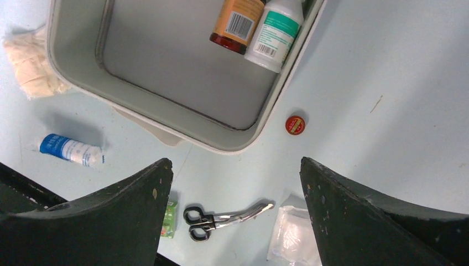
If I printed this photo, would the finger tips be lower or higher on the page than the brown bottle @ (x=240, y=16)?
In the photo, the finger tips appear lower than the brown bottle @ (x=240, y=16).

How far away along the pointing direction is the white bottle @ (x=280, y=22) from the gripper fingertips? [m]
Around 0.166 meters forward.

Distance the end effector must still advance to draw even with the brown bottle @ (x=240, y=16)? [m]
The brown bottle @ (x=240, y=16) is 0.175 meters ahead.

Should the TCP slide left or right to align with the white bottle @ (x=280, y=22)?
I'm going with right.

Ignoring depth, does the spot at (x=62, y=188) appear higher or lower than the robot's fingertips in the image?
The spot at (x=62, y=188) is lower in the image.

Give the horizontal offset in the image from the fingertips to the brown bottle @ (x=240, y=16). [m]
Maybe 0.004 meters to the right.

